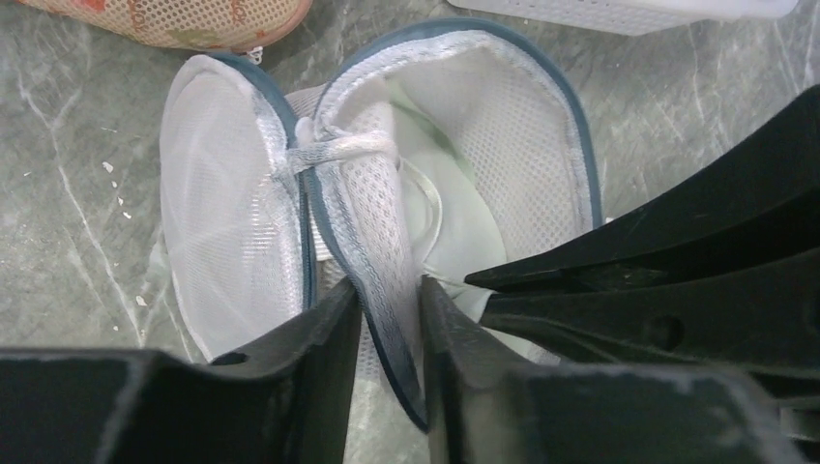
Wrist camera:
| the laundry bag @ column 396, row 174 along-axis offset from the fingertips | 22 millimetres |
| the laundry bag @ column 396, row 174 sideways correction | 2 millimetres to the right |
